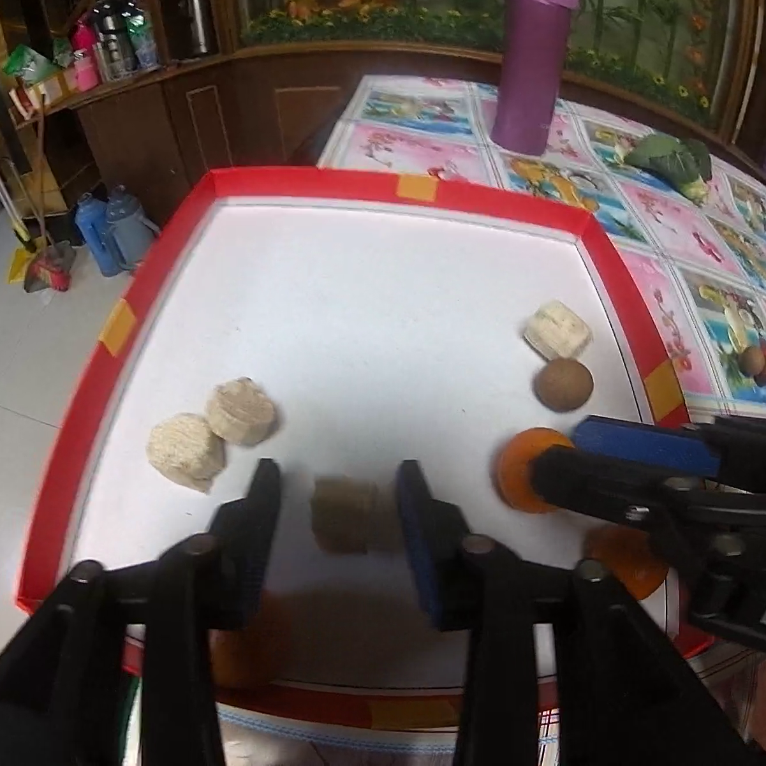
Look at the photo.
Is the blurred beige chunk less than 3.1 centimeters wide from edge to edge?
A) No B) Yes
B
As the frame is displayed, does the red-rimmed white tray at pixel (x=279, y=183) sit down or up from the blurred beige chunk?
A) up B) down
A
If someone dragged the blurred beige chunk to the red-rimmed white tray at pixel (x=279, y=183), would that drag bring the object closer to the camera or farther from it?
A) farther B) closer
A
